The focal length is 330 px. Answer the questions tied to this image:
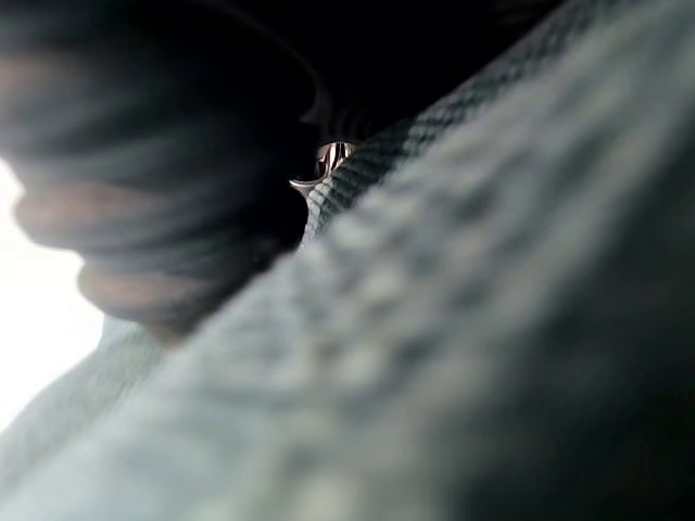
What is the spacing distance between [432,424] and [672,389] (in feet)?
0.13

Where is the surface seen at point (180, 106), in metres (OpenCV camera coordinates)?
(-0.030, -0.032, 0.063)

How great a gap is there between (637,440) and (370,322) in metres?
0.04

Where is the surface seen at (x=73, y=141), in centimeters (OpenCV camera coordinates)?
(-4.7, -2.4, 5.9)

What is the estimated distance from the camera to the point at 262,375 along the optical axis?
0.246 feet

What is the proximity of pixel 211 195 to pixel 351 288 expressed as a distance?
37mm

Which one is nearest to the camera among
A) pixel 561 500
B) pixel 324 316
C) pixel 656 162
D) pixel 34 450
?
pixel 656 162

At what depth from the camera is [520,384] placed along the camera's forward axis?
63 millimetres

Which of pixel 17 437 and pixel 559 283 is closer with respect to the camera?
pixel 559 283

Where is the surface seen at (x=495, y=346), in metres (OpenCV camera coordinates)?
(0.032, 0.014, 0.067)

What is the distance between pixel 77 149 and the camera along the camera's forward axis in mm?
60

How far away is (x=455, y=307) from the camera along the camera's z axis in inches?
2.89

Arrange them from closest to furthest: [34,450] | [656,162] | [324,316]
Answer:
1. [656,162]
2. [324,316]
3. [34,450]

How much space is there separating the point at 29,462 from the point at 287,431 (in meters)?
0.09

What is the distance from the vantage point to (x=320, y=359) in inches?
2.59

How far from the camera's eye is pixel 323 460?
0.06 m

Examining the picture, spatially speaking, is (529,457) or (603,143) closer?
(603,143)

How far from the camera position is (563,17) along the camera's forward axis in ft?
0.25

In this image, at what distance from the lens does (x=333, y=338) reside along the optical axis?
0.221ft

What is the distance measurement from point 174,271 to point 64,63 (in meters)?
0.04

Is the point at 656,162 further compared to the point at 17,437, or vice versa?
the point at 17,437

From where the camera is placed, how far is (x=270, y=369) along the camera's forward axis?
2.91 inches
